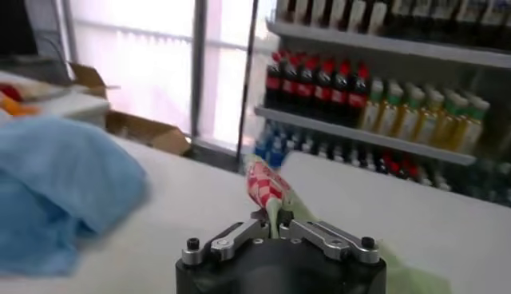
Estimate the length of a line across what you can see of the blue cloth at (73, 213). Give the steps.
True size ≈ 19.4 cm
Opposite edges: (73, 121), (73, 268)
Size in the image = 268 - 121 = 147 px
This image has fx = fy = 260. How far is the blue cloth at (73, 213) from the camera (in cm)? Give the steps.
Distance = focal length × true size / size in the image = 260 × 19.4 / 147 = 34.3 cm
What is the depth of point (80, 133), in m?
0.364
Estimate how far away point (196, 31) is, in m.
1.761
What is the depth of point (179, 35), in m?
1.828
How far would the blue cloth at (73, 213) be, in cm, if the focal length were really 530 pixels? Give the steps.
Distance = focal length × true size / size in the image = 530 × 19.4 / 147 = 69.9 cm
